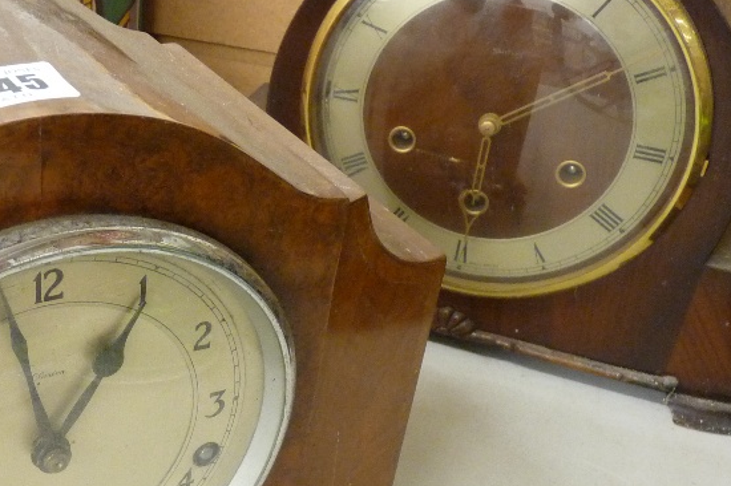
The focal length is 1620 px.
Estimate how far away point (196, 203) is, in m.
0.425
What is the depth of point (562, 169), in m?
0.611
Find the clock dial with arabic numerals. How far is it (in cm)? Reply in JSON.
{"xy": [27, 441], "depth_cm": 45.1}
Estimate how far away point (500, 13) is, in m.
0.590
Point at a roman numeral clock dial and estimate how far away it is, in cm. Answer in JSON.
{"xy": [513, 102], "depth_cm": 60.6}
